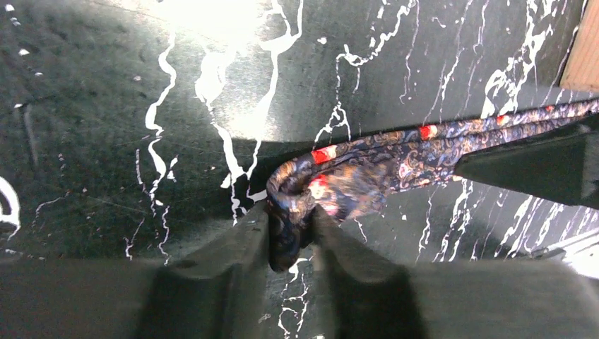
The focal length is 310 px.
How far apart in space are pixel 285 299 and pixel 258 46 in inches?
6.14

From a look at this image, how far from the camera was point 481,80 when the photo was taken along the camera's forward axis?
0.22m

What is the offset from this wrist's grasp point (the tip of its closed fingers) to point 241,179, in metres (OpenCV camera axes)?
(-0.024, -0.014, 0.004)

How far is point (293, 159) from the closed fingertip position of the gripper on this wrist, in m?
0.02

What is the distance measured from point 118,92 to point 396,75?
145 mm

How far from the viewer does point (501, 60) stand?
0.742ft

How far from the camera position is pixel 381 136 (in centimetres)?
18.8

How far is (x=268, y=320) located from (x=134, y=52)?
17.5cm

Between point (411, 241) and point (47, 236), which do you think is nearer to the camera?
point (47, 236)

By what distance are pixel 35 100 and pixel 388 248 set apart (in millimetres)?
230

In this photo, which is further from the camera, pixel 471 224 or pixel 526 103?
pixel 471 224

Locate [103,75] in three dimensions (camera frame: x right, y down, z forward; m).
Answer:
(-0.069, -0.035, 0.109)

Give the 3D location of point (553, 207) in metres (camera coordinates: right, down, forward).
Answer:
(0.349, 0.048, 0.405)

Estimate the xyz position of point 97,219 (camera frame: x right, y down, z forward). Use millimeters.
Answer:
(-82, 20, 126)

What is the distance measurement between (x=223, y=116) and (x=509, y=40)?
0.22 m

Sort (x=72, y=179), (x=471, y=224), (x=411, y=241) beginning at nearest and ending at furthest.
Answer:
1. (x=72, y=179)
2. (x=411, y=241)
3. (x=471, y=224)

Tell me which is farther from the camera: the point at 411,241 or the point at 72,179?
the point at 411,241

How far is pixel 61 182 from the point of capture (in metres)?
0.12

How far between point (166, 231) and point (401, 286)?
130 millimetres

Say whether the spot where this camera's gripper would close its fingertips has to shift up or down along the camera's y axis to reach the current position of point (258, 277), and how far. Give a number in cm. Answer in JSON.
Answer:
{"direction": "down", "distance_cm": 2.0}

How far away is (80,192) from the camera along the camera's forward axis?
0.12 metres

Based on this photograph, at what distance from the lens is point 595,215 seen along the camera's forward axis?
53.1 centimetres

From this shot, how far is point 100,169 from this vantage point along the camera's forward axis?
120mm

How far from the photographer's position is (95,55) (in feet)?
0.35

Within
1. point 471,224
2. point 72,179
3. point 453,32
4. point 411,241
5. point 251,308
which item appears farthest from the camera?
point 471,224

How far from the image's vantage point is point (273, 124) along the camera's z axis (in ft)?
0.49

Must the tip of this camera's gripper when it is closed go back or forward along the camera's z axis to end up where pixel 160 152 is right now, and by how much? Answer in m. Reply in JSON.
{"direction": "back", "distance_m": 0.021}
